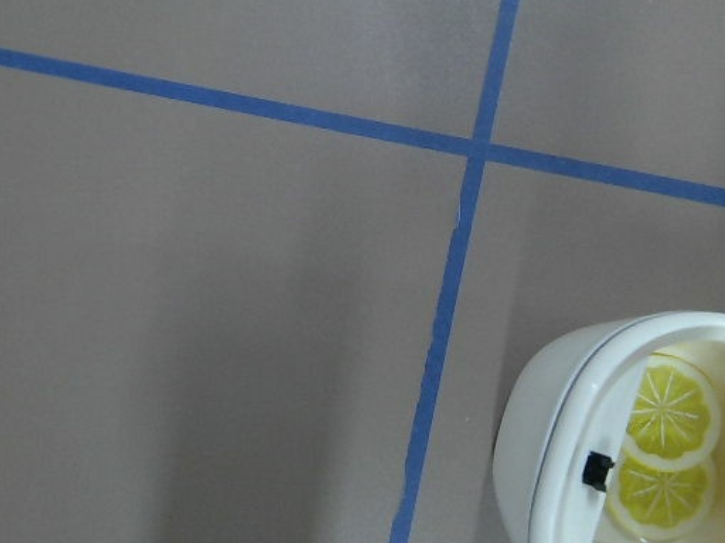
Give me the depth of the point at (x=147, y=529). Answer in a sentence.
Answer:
Seen from the camera, the point at (x=147, y=529) lies at a depth of 35.9 centimeters.
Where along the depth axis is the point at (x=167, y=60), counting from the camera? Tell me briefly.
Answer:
The depth at the point at (x=167, y=60) is 38.1 centimeters.
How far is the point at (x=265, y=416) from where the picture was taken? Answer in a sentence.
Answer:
In camera coordinates, the point at (x=265, y=416) has a depth of 36.1 centimeters.
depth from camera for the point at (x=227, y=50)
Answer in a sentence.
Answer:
The point at (x=227, y=50) has a depth from the camera of 38.0 centimeters.
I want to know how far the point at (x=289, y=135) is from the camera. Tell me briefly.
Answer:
The depth of the point at (x=289, y=135) is 37.4 centimeters.
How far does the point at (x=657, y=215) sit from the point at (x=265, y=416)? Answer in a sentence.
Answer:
The distance separating the point at (x=265, y=416) and the point at (x=657, y=215) is roughly 24.4 centimeters.
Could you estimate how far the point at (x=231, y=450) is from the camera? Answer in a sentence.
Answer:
The picture puts the point at (x=231, y=450) at a depth of 36.0 centimeters.
